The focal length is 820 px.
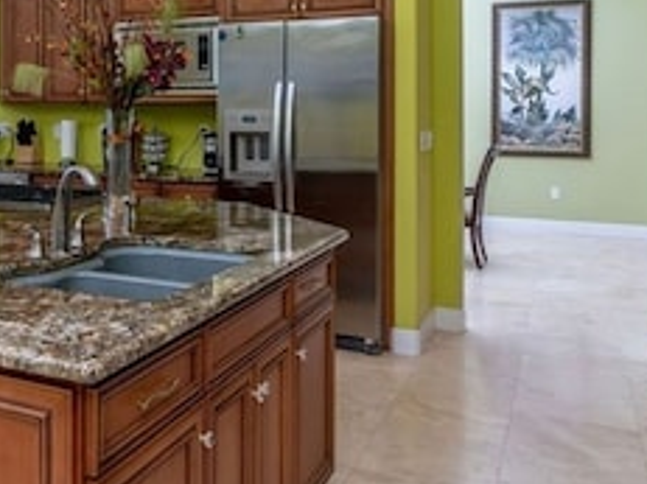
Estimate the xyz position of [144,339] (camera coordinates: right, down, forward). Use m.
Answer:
(-0.35, 0.19, 1.58)

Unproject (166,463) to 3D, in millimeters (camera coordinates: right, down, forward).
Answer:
(-336, 452, 1766)

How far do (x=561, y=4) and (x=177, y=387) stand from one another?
8295 mm

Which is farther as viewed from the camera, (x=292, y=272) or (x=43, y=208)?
(x=43, y=208)

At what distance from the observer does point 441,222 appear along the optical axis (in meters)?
5.47

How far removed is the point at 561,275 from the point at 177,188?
3.59 meters

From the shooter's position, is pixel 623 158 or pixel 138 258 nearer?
pixel 138 258

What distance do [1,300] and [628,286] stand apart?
6.02m

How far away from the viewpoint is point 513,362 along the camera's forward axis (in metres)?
4.98

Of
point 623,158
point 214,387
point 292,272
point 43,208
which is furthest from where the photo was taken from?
point 623,158

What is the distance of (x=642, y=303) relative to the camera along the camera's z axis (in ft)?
21.5

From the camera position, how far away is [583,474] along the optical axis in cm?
364

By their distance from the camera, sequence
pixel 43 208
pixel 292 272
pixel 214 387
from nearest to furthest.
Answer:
pixel 214 387 < pixel 292 272 < pixel 43 208

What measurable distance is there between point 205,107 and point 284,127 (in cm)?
114

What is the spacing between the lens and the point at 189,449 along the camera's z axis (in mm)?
1866

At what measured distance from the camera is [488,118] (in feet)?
31.2

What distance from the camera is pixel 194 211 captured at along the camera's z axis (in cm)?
334

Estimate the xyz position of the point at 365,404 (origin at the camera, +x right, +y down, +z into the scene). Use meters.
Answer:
(0.14, 0.72, 4.13)

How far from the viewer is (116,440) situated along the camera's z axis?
1.54 meters

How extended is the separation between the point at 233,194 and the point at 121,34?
1739mm

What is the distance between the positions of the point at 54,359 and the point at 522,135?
852 centimetres

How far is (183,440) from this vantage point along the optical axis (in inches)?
72.0
